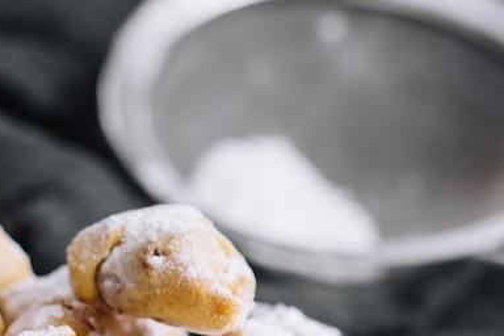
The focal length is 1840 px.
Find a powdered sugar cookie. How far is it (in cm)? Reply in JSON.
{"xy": [163, 268], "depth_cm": 46.5}
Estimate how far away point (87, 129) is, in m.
0.80
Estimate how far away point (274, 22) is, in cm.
85.6
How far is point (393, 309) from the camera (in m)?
0.73
